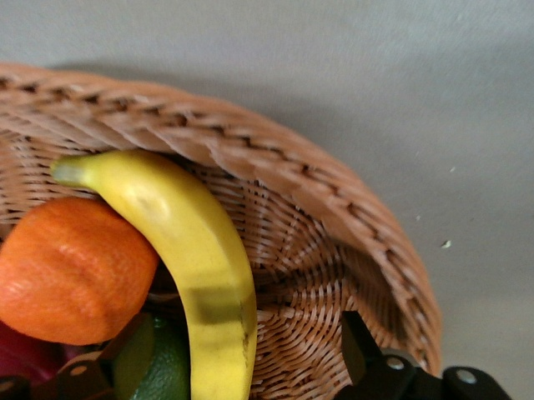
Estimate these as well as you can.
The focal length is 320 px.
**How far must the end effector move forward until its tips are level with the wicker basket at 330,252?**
About 2.6 cm along the axis.

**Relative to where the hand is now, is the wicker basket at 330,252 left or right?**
Looks like right.

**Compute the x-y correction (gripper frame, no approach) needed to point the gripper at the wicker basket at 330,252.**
Go 4.7 cm to the right and 2.7 cm up.

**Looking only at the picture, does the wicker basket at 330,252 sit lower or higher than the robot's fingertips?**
In the picture, the wicker basket at 330,252 appears higher than the robot's fingertips.

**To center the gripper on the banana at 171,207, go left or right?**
Should be left.

